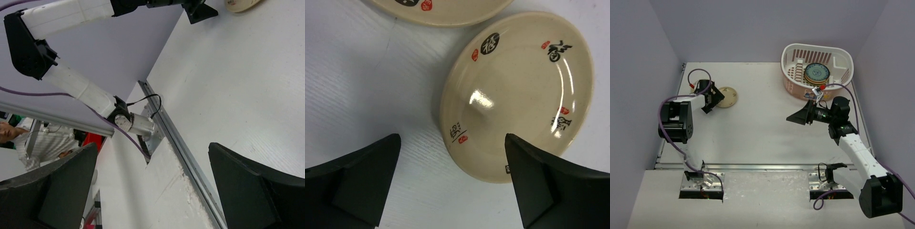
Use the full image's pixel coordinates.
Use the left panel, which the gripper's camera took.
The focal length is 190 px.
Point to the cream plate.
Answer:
[241,5]

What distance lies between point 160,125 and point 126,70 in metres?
0.349

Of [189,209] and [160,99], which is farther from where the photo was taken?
[160,99]

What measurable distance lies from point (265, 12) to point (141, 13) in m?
0.455

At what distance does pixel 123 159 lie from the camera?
29.99 inches

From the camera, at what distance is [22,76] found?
69.8 cm

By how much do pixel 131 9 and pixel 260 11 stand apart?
274mm

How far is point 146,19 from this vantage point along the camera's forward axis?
2.348 ft

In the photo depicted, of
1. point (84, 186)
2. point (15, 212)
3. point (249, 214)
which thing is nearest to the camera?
point (15, 212)

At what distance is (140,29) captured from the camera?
73.1 centimetres

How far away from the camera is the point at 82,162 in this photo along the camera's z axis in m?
0.117

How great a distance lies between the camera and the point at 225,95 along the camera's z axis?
412 mm

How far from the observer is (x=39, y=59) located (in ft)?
1.259

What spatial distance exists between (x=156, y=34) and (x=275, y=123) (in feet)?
1.963

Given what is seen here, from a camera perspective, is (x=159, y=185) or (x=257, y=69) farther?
(x=159, y=185)

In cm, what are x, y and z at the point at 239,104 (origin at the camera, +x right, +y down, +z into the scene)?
(17.0, -2.3, 37.6)

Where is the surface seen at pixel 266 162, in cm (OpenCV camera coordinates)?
(18.2, 7.5, 30.2)

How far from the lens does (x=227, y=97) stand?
407 millimetres
